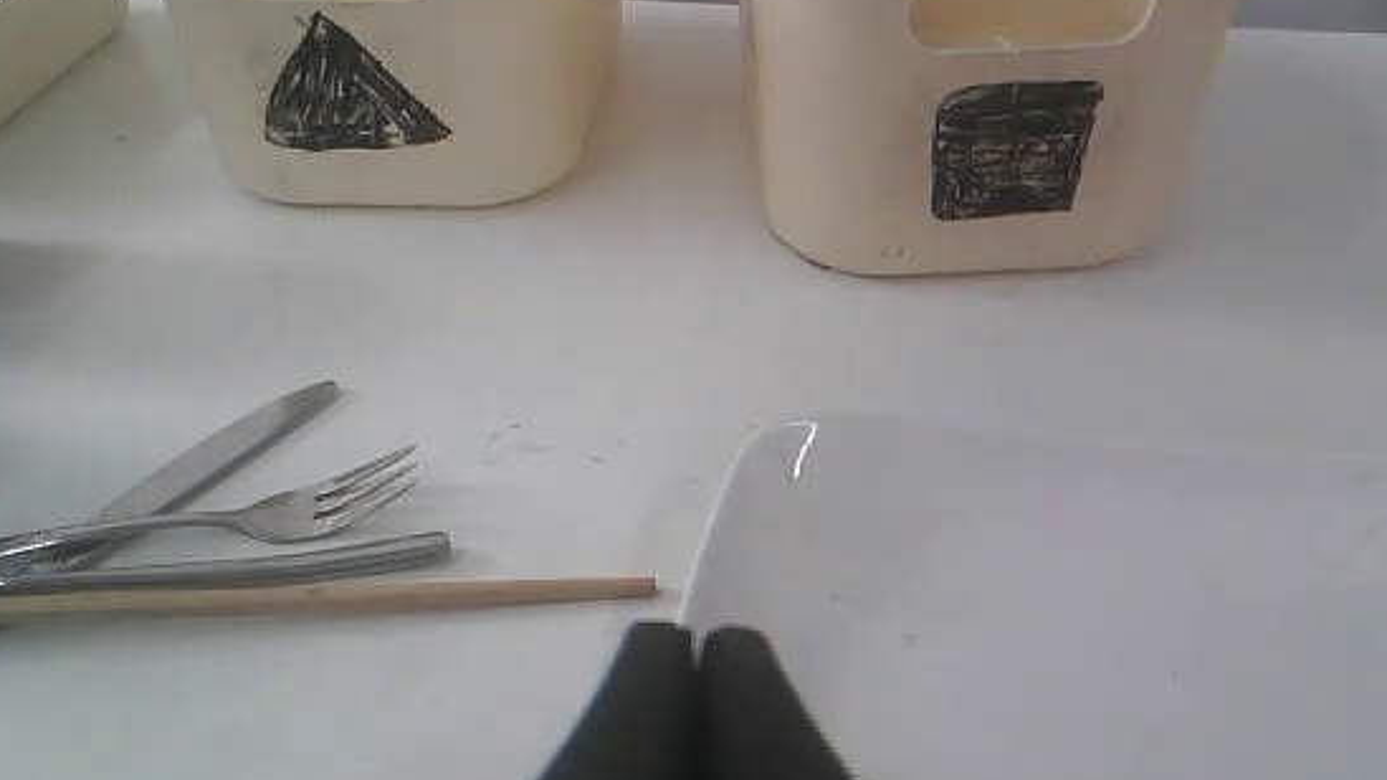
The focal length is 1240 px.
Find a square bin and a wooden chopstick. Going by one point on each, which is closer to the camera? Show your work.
Square bin: pixel (1003, 49), depth: about 41.4 cm
Wooden chopstick: pixel (272, 598), depth: about 36.1 cm
Comparison: 36.1 < 41.4
Closer: wooden chopstick
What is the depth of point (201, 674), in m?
0.345
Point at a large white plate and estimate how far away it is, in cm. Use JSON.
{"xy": [1104, 659], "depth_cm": 33.4}
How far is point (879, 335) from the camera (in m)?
0.462
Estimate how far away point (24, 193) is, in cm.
58.7
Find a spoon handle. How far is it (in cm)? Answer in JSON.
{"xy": [221, 566], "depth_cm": 37.3}
